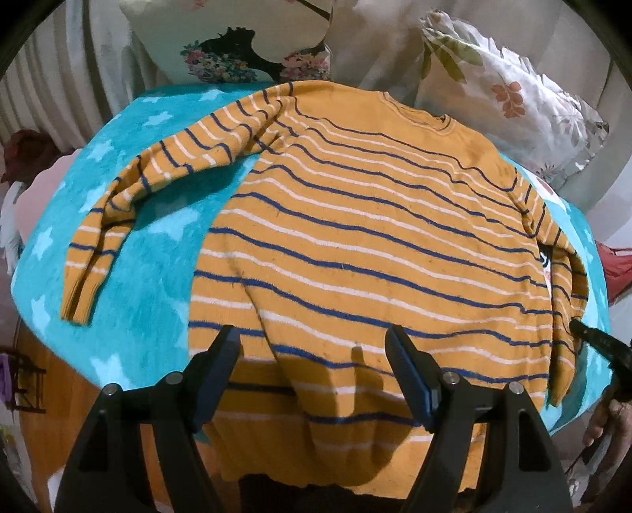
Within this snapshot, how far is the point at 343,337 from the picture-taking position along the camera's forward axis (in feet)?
0.541

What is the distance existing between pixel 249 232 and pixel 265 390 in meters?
0.123

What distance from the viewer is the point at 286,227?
0.669 feet

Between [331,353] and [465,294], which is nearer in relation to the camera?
[331,353]

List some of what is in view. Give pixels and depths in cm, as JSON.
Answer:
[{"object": "teal blanket", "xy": [158, 253], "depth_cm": 19.0}]

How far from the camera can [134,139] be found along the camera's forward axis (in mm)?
261

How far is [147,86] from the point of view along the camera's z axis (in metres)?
0.339

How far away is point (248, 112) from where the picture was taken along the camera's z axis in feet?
0.907

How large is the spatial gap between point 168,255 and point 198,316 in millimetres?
71

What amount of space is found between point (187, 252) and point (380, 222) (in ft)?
0.581

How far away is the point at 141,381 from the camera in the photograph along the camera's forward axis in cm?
14.0

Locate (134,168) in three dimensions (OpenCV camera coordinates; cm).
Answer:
(-20.1, -10.8, 20.3)

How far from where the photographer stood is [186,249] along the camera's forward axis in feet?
0.638

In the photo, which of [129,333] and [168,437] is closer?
[168,437]

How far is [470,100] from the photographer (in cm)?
28.4

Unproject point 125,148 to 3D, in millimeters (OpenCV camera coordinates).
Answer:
(-280, -173, 251)

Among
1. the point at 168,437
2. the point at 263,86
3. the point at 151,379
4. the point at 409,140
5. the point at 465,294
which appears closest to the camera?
the point at 168,437

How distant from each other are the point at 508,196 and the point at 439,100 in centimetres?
21.1
